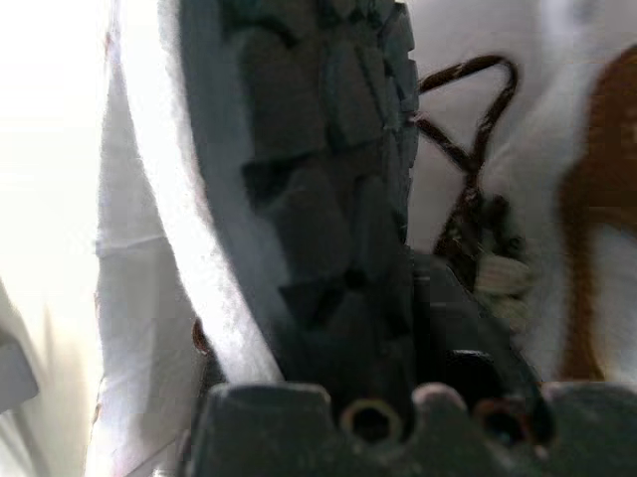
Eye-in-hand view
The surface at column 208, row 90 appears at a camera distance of 5.9 centimetres.
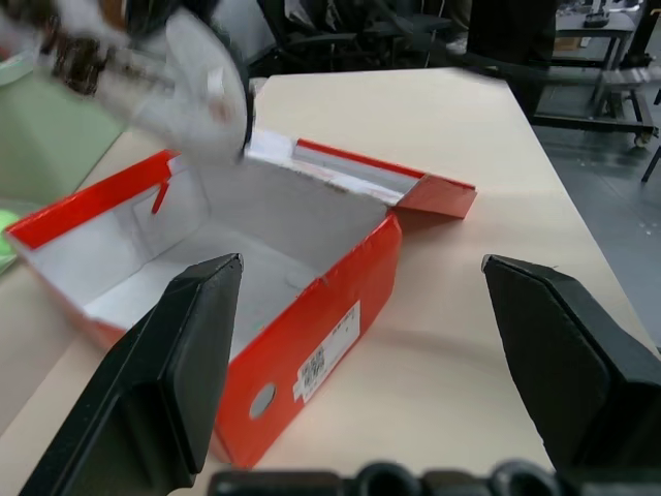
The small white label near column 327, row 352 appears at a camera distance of 23.2 centimetres.
